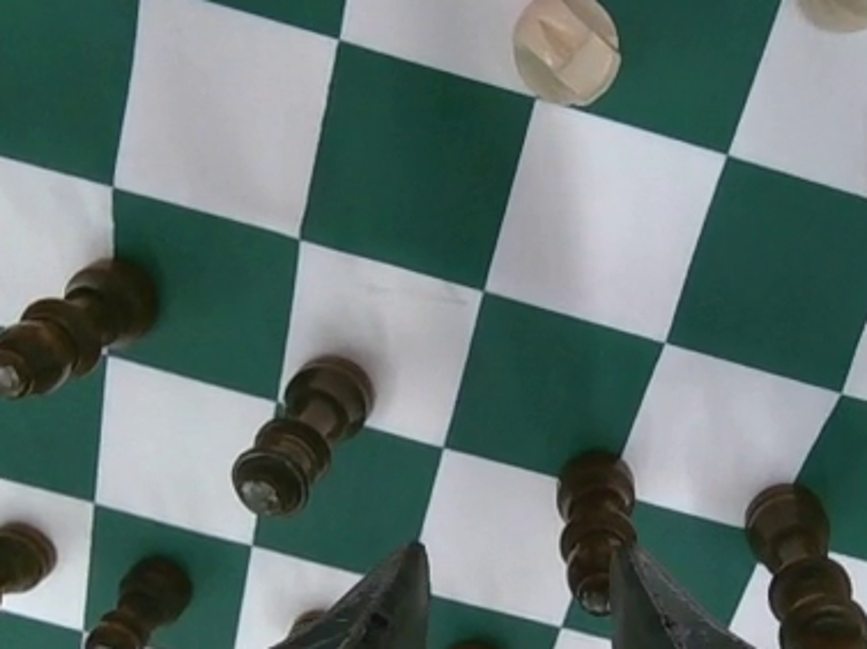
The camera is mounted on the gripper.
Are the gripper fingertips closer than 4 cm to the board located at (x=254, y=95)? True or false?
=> False.
